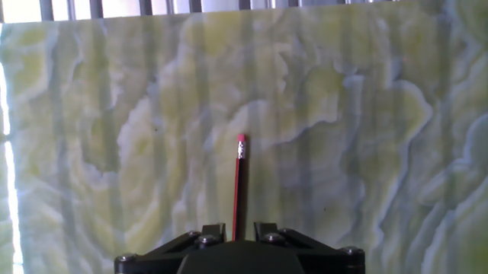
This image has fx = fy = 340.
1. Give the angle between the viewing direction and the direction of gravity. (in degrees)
3°.
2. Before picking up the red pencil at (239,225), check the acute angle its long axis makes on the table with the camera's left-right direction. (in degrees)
90°.
